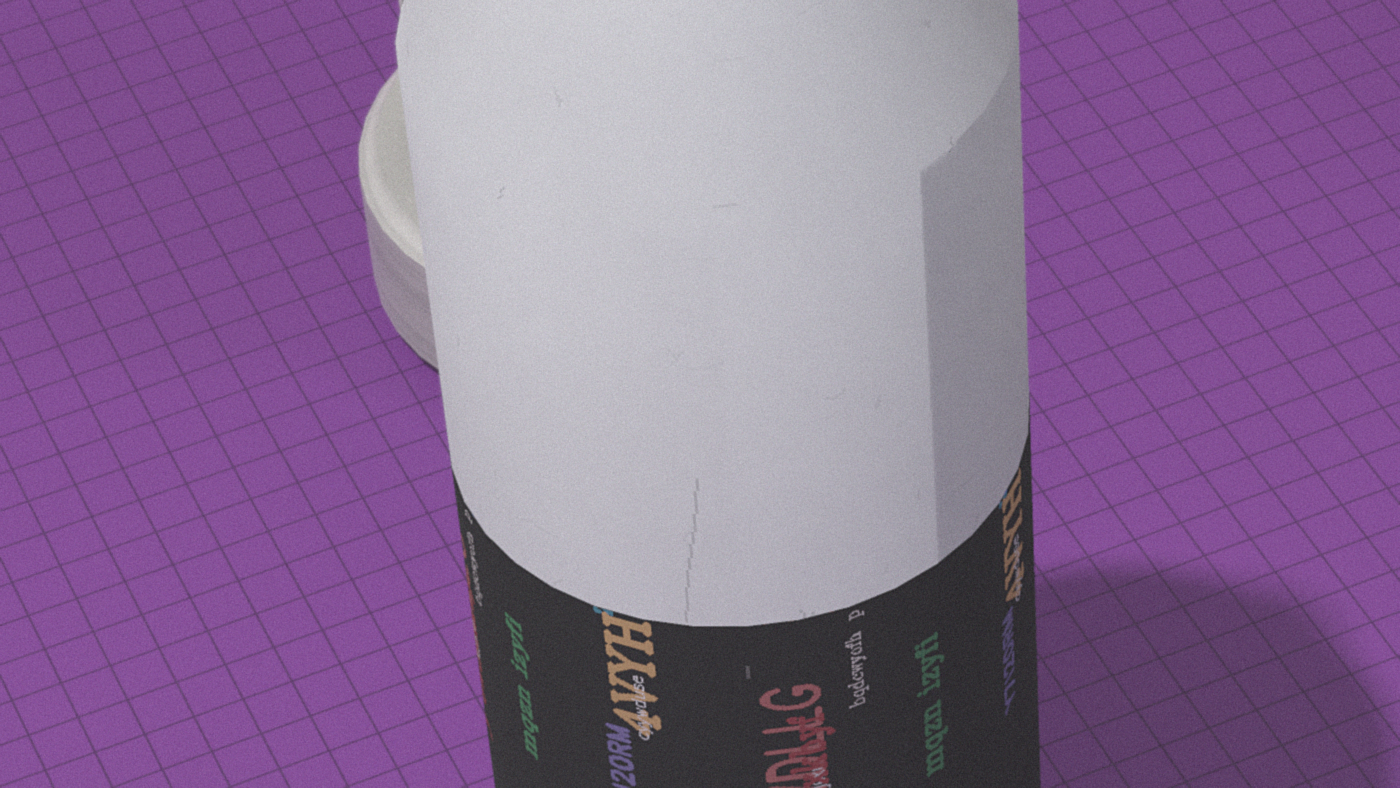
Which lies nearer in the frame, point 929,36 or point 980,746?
point 929,36

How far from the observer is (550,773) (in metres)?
0.817

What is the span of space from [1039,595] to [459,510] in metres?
0.210

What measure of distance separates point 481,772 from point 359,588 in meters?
0.054

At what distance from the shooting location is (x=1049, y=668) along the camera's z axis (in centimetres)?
97.5

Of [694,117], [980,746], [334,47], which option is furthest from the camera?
[334,47]

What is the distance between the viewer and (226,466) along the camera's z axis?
1.027m

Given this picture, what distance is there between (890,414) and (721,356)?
31 millimetres

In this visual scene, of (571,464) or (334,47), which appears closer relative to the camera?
(571,464)

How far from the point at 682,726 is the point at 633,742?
1.0cm

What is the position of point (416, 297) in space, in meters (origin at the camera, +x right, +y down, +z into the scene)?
(-0.055, -0.019, 1.027)

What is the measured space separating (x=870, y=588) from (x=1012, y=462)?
32mm

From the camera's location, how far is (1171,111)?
108.3 centimetres

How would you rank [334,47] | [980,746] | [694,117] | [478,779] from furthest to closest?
[334,47], [478,779], [980,746], [694,117]

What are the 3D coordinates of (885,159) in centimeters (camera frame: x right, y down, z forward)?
(2.5, -3.2, 72.4)

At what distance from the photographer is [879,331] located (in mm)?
742

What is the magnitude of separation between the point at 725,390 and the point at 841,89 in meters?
0.049

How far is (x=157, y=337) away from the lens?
1.054m

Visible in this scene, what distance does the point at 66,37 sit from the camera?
1122 mm

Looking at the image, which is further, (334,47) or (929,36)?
(334,47)

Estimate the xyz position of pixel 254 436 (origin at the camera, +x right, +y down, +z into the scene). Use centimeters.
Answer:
(-8.6, 0.8, 103.2)

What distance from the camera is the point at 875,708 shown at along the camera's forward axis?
793 millimetres

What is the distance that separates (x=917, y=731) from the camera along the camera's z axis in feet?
2.630
